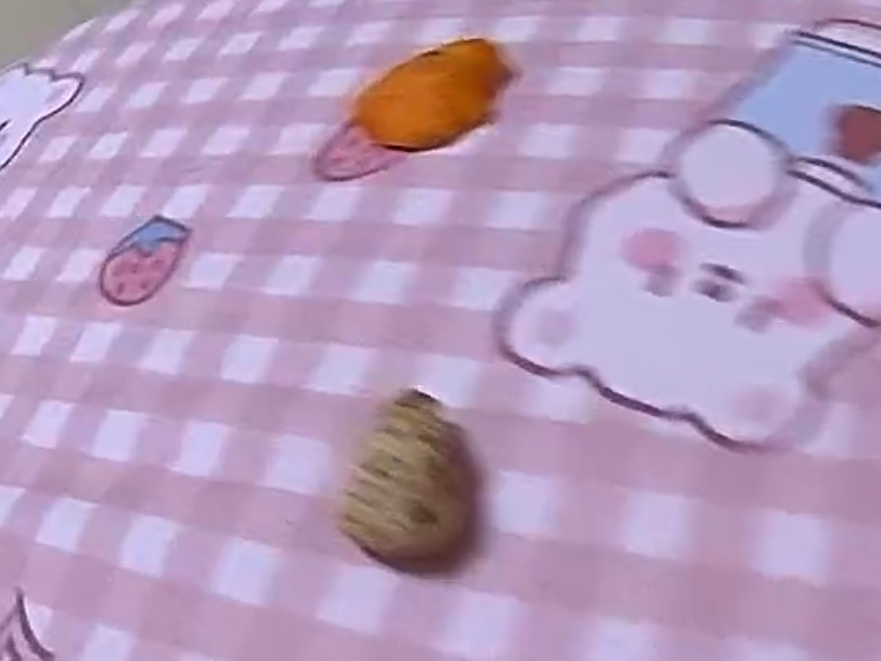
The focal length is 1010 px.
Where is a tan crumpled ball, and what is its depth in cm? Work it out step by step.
Pixel: (410, 486)
Edge pixels: (382, 564), (453, 421)
Span in the image = √((453 - 382)² + (564 - 421)²) = 160 px
Physical span ≈ 2.8 cm
Distance = focal length · physical span / span in the image = 1010 · 2.8 / 160 = 17.7 cm
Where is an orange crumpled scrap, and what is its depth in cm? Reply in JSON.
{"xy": [431, 93], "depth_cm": 23.6}
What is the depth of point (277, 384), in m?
0.205
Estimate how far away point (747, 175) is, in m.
0.215
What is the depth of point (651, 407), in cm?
18.6
